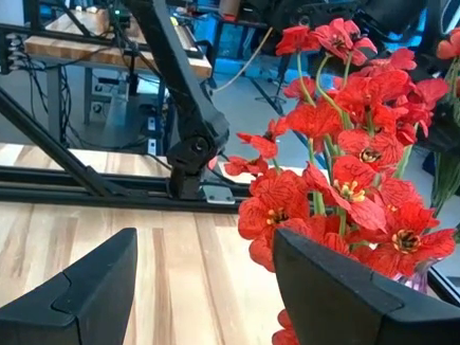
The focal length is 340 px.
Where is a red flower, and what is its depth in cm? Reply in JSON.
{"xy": [299, 41], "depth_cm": 23.7}
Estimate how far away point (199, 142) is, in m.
0.513
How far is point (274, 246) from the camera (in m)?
0.106
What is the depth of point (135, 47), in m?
1.399
